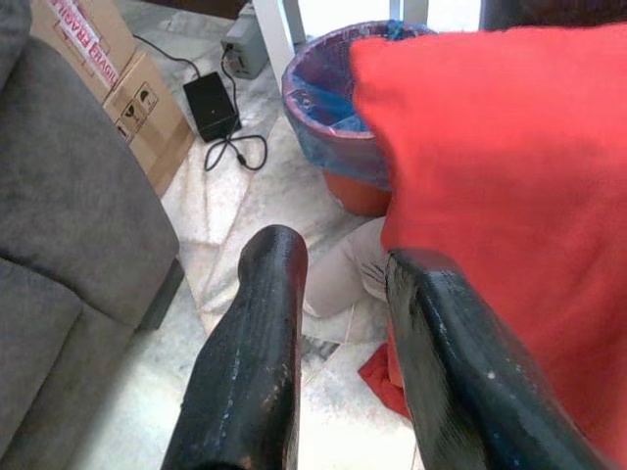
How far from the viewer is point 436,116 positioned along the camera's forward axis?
26.2cm

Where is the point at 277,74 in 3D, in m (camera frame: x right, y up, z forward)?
(-0.081, 0.336, 0.841)

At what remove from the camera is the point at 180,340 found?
2.289 feet

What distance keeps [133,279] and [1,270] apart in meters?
0.20

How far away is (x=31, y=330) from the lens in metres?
0.44

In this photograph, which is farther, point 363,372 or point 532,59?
point 363,372

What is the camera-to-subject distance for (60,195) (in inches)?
18.18

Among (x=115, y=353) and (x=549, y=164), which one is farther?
(x=115, y=353)

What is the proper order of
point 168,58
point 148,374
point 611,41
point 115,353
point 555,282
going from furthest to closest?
point 168,58
point 148,374
point 115,353
point 555,282
point 611,41

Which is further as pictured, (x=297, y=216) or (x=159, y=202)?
(x=297, y=216)

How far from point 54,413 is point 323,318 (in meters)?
0.40

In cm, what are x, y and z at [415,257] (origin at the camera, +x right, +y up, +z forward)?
(2.2, -0.5, 8.8)

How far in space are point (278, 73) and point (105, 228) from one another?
1.622ft

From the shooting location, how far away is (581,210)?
0.24 m

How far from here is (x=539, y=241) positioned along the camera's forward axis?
0.871 feet

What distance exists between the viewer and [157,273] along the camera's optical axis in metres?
0.65

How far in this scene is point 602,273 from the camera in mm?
255

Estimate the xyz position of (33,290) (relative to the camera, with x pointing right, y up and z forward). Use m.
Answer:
(-0.312, -0.063, 0.438)

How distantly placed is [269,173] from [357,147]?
0.34 meters

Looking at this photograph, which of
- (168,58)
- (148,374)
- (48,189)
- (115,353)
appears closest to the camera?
(48,189)

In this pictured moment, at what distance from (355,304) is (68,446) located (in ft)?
1.53

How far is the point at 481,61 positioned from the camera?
24.7 centimetres

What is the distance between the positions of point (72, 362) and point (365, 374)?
411 mm
